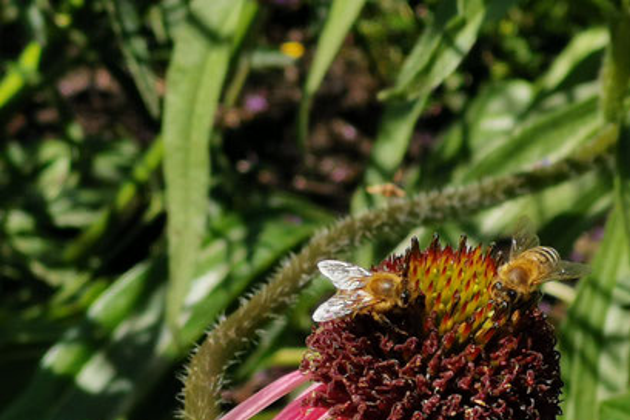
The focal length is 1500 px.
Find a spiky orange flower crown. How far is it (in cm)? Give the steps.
Pixel: (444, 370)
Endpoints: (315, 330), (558, 406)
Apparent size = √((558 - 315)² + (406 - 330)²) = 255 px
Real size ≈ 3.2 cm
Distance from the camera = focal length × real size / apparent size = 1500 × 3.2 / 255 = 18.8 cm
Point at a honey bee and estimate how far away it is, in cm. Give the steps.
Pixel: (361, 291)
Endpoints: (315, 311), (408, 291)
Apparent size = √((408 - 315)² + (311 - 291)²) = 95 px
Real size ≈ 1.2 cm
Distance from the camera = focal length × real size / apparent size = 1500 × 1.2 / 95 = 18.9 cm
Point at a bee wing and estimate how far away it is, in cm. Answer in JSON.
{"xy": [342, 305], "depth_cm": 18.8}
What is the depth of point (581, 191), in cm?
29.1
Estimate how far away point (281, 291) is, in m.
0.221
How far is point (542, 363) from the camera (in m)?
0.191
